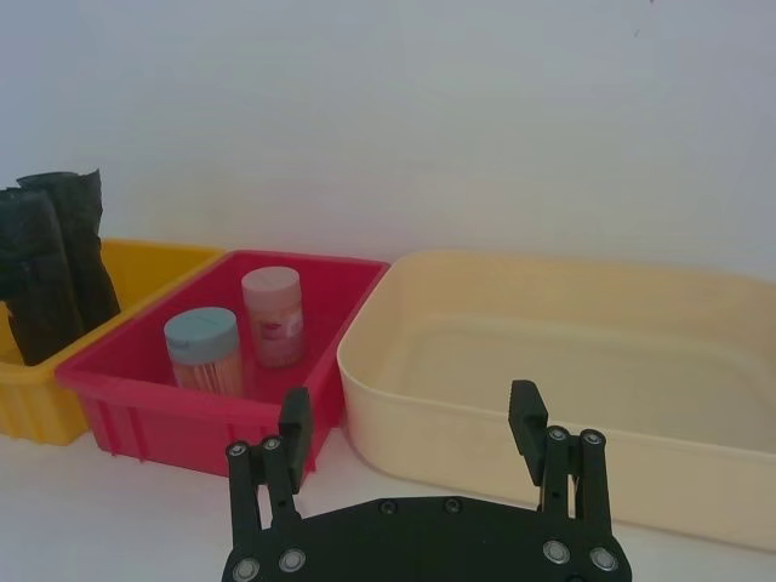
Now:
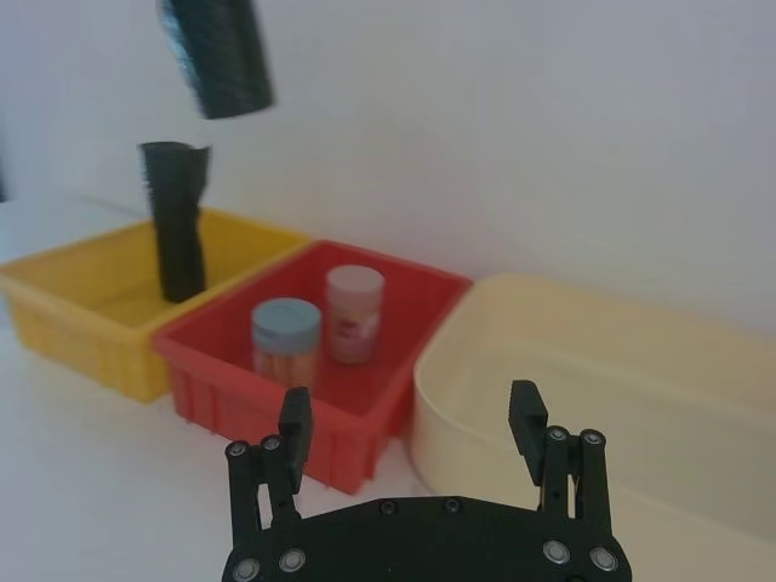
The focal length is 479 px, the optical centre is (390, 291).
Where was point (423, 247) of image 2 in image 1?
[338, 241]
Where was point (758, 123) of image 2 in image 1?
[616, 76]
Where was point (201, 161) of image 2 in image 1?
[92, 187]
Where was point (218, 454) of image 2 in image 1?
[152, 479]
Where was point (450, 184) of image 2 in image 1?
[353, 174]
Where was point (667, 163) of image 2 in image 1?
[547, 123]
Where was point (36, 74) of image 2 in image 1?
out of view
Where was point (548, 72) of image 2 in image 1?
[425, 51]
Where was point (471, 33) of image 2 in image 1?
[346, 22]
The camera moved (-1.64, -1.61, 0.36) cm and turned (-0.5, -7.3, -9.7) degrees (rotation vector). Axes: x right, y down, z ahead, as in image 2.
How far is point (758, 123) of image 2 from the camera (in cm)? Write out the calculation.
In image 1: (616, 76)
Lens distortion: small
Corrected for the turn = (616, 76) rotated by (0.5, 7.3, 9.7) degrees = (734, 104)
Disparity in x = 734 - 758 = -24 px
Pixels from centre = 734 - 390 = 344 px
Depth = (focal length · move right - pixels from centre · move ahead) / disparity = (479 · (-1.64) - 344 · 0.36) / (-24) = (-785.56 - 123.84) / (-24) = -909.4 / (-24) = 37.9 cm
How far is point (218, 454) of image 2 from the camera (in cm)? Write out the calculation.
In image 1: (152, 479)
Lens distortion: small
Corrected for the turn = (152, 479) rotated by (0.5, 7.3, 9.7) degrees = (199, 429)
Disparity in y = 429 - 454 = -25 px
Pixels from centre = 429 - 291 = 138 px
Depth = (focal length · move down - pixels from centre · move ahead) / disparity = (479 · (-1.61) - 138 · 0.36) / (-25) = (-771.19 - 49.68) / (-25) = -820.87 / (-25) = 32.8 cm
